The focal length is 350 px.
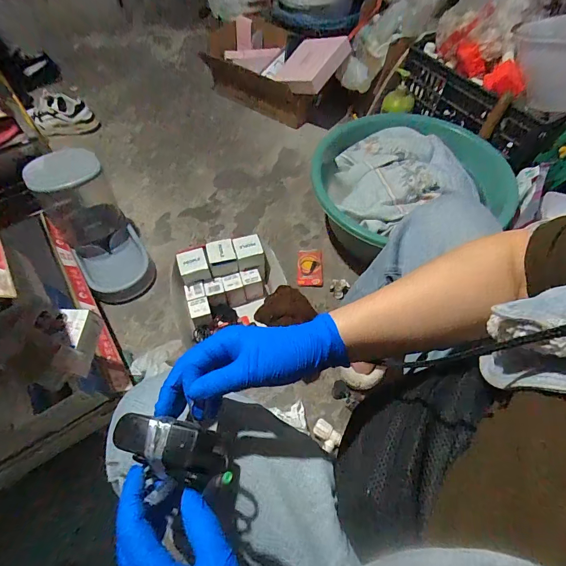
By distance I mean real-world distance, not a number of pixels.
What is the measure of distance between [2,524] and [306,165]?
124.0cm

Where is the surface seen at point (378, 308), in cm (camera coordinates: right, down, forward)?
(8.3, 2.2, 31.0)

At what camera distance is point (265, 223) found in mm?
1045

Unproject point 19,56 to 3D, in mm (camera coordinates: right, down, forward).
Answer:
(-1170, -1004, 1567)

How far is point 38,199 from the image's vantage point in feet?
2.933

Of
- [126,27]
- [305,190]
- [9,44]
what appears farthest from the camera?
[126,27]

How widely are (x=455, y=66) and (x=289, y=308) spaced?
0.853 m

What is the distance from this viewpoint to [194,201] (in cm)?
112.2

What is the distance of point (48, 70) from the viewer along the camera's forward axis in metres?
1.609

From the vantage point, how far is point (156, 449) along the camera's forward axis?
0.261m

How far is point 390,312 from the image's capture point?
30.6cm

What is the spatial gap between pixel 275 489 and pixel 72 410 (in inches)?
18.37

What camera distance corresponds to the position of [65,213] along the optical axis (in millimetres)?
915

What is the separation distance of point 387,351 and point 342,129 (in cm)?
83.2

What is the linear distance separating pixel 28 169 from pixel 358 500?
919 millimetres

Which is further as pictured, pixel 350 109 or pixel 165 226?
pixel 350 109

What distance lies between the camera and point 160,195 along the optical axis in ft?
3.927

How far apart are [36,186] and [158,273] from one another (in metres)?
0.344

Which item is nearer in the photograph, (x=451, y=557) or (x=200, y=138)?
(x=451, y=557)

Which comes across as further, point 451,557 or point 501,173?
point 501,173

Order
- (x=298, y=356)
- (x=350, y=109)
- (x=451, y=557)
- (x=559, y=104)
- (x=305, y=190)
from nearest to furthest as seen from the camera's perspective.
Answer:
(x=451, y=557) < (x=298, y=356) < (x=559, y=104) < (x=305, y=190) < (x=350, y=109)

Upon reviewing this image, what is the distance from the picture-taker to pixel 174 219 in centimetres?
108.4

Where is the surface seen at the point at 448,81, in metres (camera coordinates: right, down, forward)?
(0.472, -0.576, 1.010)
